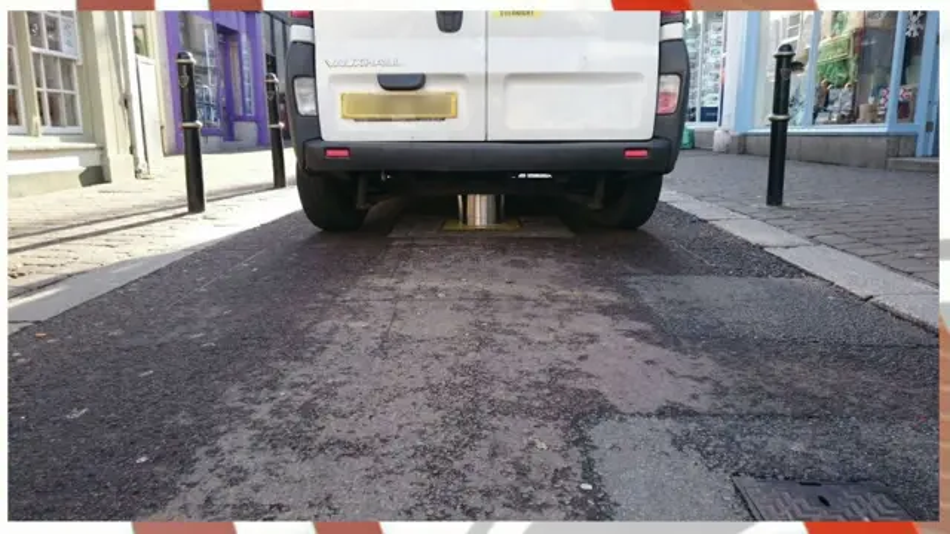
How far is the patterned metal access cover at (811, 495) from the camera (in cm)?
155.9
